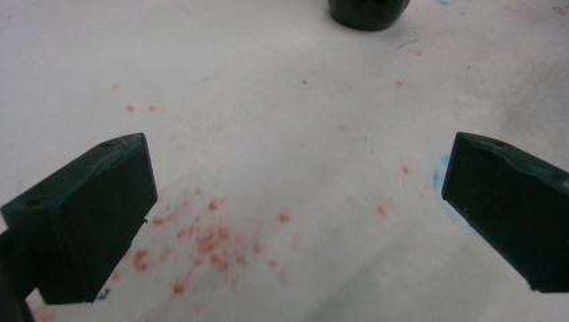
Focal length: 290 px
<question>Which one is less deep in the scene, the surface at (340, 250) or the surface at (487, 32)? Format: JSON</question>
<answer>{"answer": "surface at (340, 250)"}</answer>
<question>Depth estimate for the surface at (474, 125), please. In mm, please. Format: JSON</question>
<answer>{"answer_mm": 172}</answer>
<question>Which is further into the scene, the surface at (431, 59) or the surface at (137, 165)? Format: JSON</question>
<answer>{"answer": "surface at (431, 59)"}</answer>
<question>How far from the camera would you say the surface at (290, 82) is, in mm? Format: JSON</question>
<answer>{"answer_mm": 188}</answer>
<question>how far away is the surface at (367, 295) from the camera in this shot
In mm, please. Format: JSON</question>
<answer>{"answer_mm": 113}</answer>
